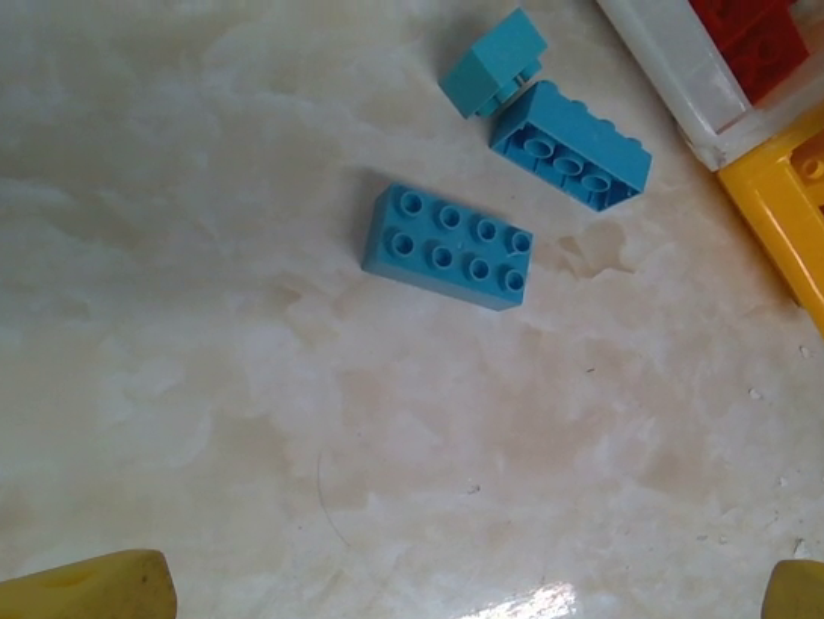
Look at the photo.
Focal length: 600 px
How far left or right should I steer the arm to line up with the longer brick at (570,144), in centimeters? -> 4.1 centimeters to the right
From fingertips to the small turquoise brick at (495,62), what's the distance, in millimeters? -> 205 millimeters
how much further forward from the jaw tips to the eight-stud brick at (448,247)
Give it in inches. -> 6.1 inches
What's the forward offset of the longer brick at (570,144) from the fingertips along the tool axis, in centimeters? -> 19.0 centimeters
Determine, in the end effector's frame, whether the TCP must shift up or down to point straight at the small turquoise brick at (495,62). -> up
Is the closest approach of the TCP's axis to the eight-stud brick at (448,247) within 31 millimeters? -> yep
